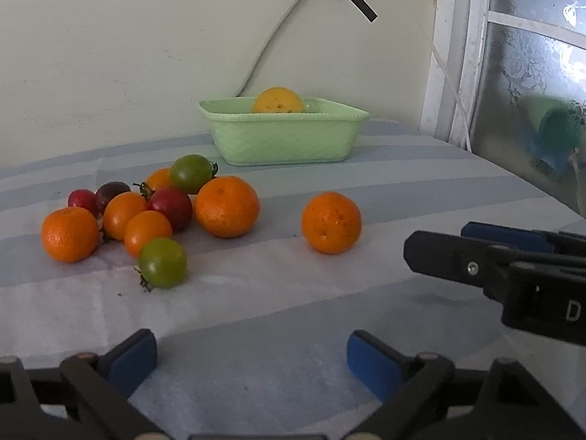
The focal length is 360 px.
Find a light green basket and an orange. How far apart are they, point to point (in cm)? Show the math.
Light green basket: pixel (319, 134), depth ≈ 33.7 cm
Orange: pixel (225, 208), depth ≈ 21.6 cm
Gap across the image ≈ 12.0 cm
Depth gap = 33.7 - 21.6 = 12.1 cm
Distance = sqrt(gap across the image^2 + depth gap^2) = sqrt(12.0^2 + 12.1^2) = 17.0 cm
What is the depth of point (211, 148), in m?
0.403
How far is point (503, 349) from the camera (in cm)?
15.6
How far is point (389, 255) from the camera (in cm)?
22.2
